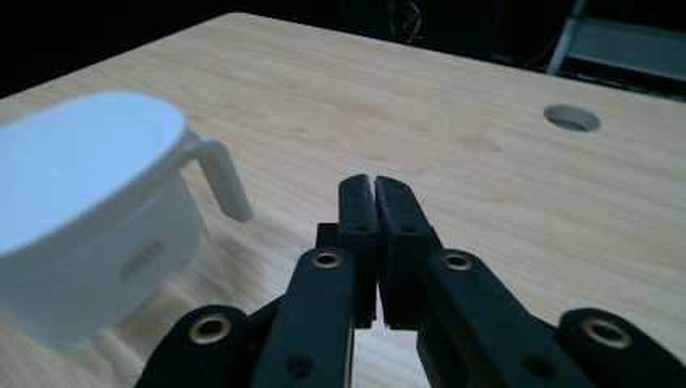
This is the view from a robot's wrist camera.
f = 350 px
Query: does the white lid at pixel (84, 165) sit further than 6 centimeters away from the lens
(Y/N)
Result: Y.
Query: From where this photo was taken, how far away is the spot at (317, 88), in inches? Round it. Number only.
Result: 16
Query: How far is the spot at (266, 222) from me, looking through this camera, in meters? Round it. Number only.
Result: 0.26
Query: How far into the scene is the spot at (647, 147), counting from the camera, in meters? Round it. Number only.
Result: 0.31
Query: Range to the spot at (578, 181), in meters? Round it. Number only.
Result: 0.28
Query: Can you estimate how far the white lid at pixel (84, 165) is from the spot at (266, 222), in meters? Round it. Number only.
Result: 0.14
